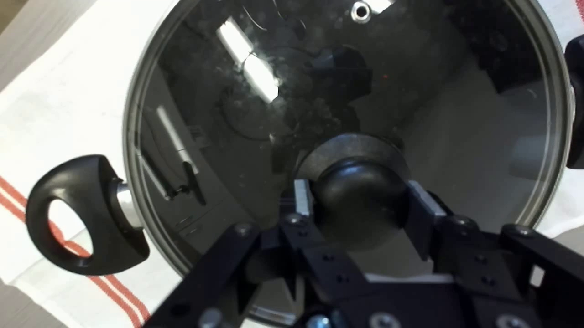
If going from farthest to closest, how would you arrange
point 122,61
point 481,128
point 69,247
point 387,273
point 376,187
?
1. point 69,247
2. point 122,61
3. point 387,273
4. point 481,128
5. point 376,187

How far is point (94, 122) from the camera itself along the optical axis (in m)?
0.29

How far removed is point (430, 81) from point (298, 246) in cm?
10.5

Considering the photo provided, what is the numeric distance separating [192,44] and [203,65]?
1.1cm

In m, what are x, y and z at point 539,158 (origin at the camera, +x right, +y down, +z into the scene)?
(0.133, -0.004, 0.182)

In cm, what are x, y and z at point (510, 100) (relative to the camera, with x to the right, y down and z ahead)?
(11.0, -3.3, 16.9)

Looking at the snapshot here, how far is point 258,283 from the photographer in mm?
117

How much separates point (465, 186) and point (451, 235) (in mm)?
76

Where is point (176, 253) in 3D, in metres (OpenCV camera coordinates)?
(-0.074, 0.056, 0.213)

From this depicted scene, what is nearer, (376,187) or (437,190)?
(376,187)

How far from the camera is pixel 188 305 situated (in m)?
0.08

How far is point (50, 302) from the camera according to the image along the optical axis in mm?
372

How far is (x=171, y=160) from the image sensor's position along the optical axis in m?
0.19

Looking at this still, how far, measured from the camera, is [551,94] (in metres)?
0.17

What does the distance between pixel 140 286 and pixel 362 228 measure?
1.019ft

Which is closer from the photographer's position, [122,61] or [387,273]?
[387,273]

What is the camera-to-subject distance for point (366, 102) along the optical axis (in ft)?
0.52

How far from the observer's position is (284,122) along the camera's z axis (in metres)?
0.17

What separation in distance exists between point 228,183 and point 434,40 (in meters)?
0.13

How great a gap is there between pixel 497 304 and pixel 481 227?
0.13m

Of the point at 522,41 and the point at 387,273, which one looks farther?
the point at 387,273

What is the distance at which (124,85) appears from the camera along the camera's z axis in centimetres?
28.3

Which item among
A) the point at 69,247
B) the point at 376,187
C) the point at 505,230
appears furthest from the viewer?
the point at 69,247
